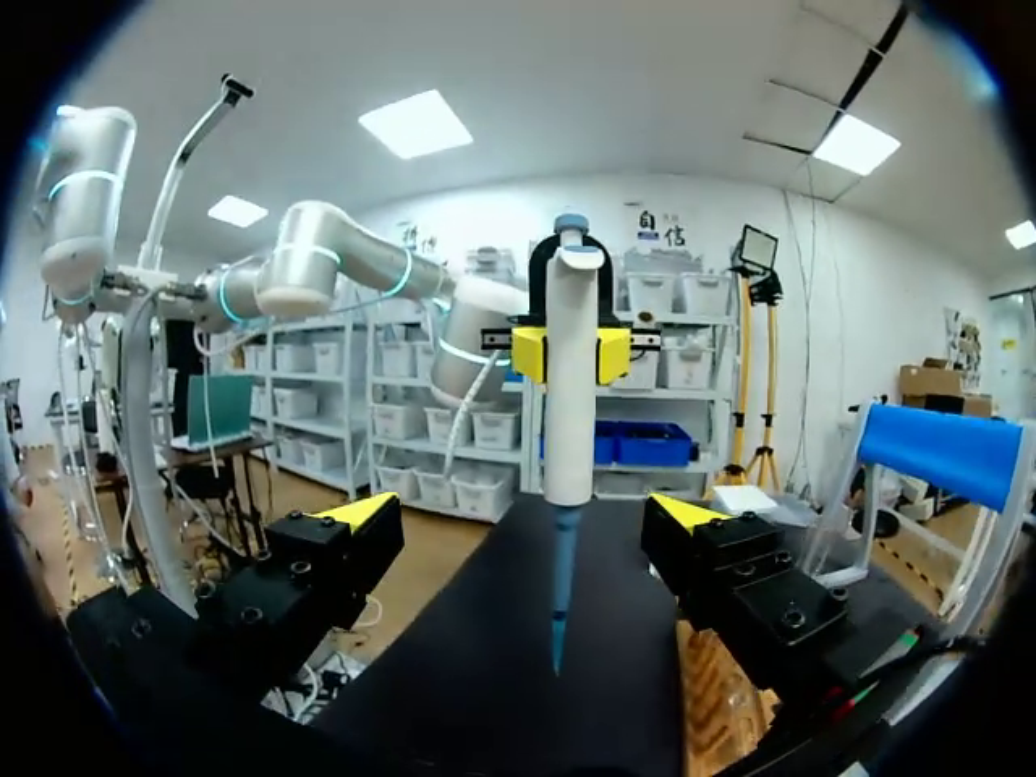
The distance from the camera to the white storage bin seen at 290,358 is 2503 millimetres.
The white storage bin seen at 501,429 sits 2072 millimetres from the camera.
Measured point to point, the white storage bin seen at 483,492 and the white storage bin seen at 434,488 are 347 millimetres apart.
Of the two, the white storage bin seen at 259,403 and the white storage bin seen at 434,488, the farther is the white storage bin seen at 259,403.
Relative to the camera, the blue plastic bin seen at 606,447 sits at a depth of 1800 millimetres.
